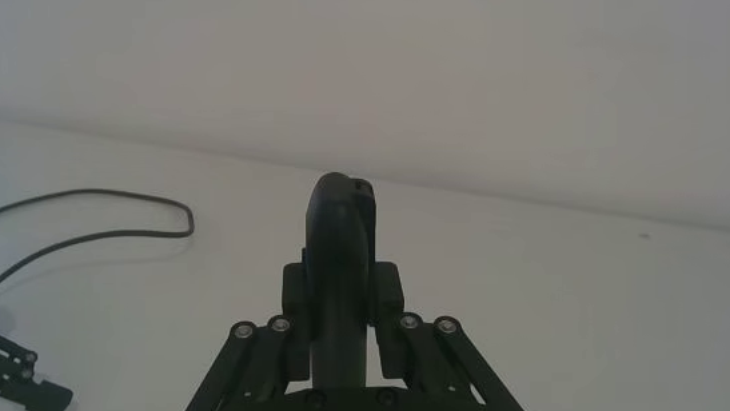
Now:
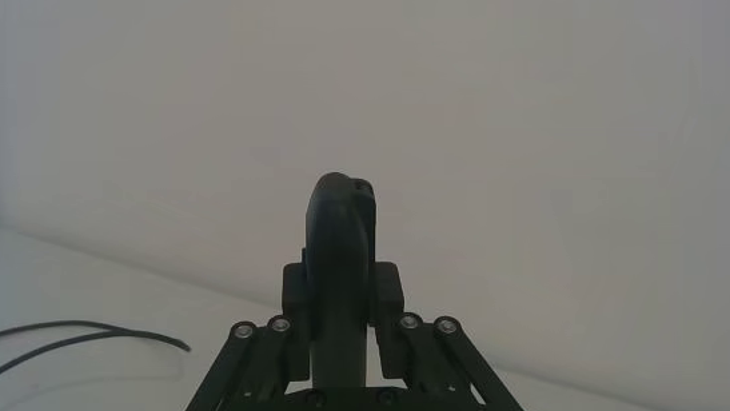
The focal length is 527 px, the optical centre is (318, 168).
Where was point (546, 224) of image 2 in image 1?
[565, 44]
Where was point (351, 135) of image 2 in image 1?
out of view
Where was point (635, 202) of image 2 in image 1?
[665, 6]
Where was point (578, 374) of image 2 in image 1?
[598, 199]
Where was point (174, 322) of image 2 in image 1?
[183, 186]
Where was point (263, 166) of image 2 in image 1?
[256, 15]
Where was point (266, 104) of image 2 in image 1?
out of view
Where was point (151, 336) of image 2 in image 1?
[161, 200]
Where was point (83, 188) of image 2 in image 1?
[69, 66]
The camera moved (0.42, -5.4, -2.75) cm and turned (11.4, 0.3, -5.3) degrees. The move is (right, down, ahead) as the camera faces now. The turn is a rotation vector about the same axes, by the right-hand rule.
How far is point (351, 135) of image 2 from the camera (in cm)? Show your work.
Match in image 1: out of view, so can't triangulate
Estimated depth ≈ 58.5 cm
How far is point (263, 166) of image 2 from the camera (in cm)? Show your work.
Match in image 1: (256, 15)
Lens distortion: small
With the camera's turn undone = (256, 15) rotated by (-11.4, -0.3, 5.3) degrees = (265, 119)
Disparity in y = 119 − 166 = -47 px
Pixels from centre = 119 − 168 = -49 px
Depth = (focal length × move down − pixels from centre × move ahead) / disparity = (527 × (-5.4) − (-49) × (-2.75)) / (-47) = (-2845.8 − 134.75) / (-47) = -2980.55 / (-47) = 63.4 cm
